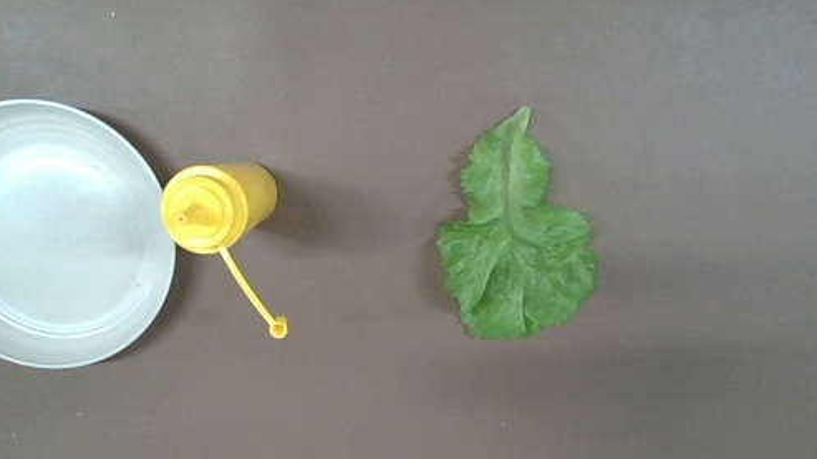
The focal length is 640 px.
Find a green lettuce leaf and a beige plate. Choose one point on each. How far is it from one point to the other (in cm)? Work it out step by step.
Green lettuce leaf: at (517, 232), depth ≈ 46.4 cm
Beige plate: at (40, 232), depth ≈ 48.3 cm
Difference across the image ≈ 35.6 cm
Depth difference = 48.3 - 46.4 = 1.9 cm
Distance = √(difference across the image² + depth difference²) = √(35.6² + 1.9²) = 35.7 cm
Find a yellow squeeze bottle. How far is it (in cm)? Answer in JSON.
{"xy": [217, 204], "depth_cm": 33.3}
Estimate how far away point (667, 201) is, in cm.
47.6
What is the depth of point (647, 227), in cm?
48.1
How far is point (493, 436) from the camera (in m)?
0.519
